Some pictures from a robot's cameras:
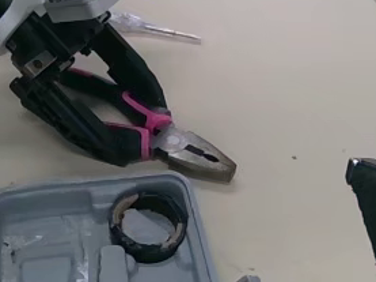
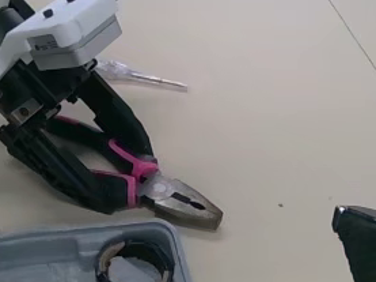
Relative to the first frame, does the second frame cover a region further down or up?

Up.

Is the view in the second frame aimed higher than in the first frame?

Yes.

